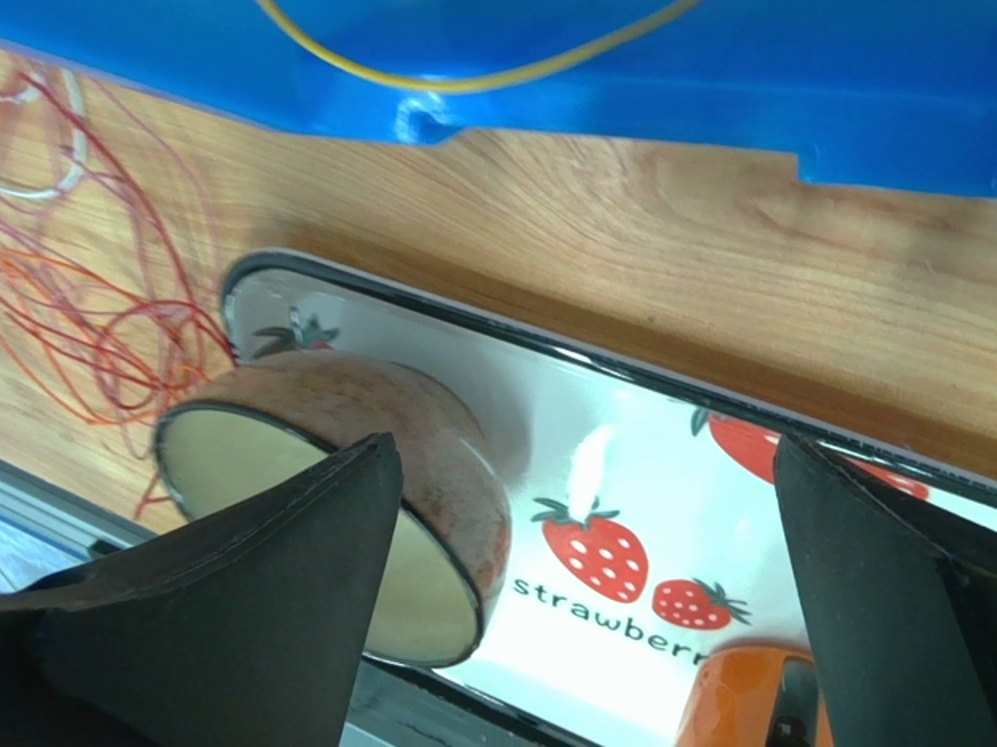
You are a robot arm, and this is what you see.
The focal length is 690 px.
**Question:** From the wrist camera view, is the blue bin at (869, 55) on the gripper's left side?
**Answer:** no

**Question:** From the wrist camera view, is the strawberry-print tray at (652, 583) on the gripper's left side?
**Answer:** no

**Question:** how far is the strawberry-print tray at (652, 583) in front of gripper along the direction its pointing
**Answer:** roughly 29 millimetres

